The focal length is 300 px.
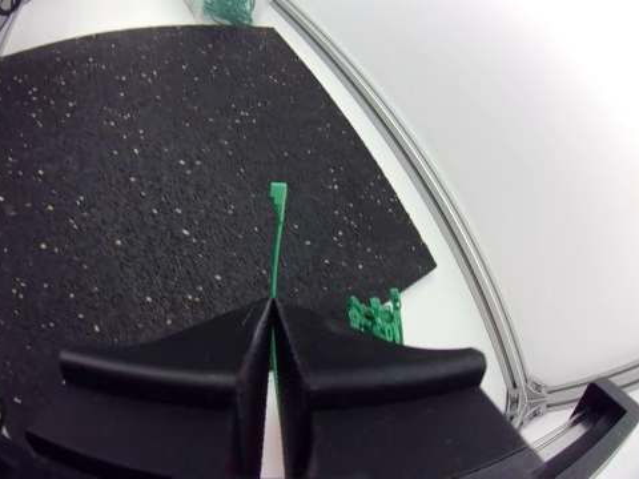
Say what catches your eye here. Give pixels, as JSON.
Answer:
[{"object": "green cable tie", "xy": [277, 253]}]

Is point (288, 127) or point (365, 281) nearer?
point (365, 281)

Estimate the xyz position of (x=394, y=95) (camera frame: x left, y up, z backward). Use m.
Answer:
(-0.162, 0.291, -0.558)

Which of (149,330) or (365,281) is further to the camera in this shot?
(365,281)

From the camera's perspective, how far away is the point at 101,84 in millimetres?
304

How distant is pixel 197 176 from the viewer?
32.4cm

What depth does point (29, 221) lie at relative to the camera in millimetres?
204

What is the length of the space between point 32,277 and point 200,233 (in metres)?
0.189

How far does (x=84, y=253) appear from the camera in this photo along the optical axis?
0.229 m

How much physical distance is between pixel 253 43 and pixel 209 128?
0.902 feet

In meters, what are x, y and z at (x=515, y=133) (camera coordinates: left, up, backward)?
(-0.331, 0.165, -0.401)

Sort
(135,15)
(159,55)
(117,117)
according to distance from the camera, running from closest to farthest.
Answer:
1. (117,117)
2. (159,55)
3. (135,15)

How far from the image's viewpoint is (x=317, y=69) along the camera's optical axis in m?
0.567

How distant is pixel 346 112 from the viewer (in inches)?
21.26

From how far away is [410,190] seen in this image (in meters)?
0.530

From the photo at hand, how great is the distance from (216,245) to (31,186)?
9.10 inches

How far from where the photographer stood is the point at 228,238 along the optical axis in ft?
1.028

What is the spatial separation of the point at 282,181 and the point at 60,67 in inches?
15.90
